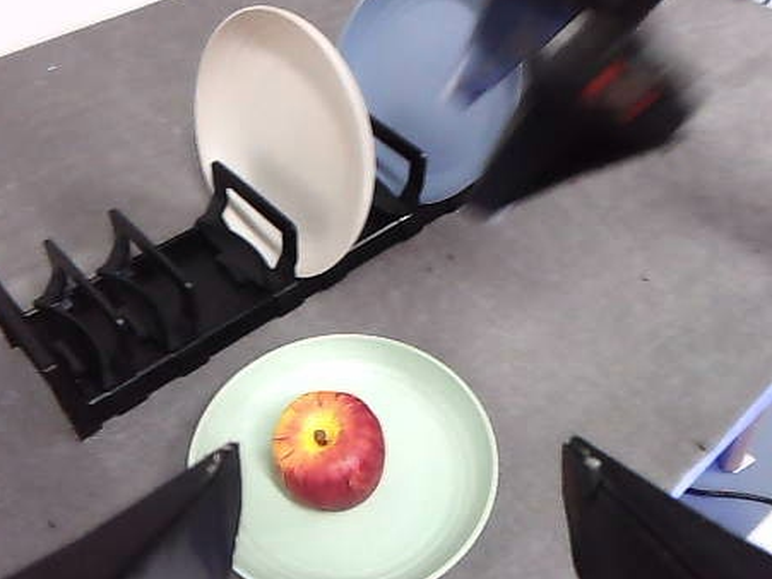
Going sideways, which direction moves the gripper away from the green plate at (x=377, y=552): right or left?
Right
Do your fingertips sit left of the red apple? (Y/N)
N
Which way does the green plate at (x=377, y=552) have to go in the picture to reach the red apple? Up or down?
Up
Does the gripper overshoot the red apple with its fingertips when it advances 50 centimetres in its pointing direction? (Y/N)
Y
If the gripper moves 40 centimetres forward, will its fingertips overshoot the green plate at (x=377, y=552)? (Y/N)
Y
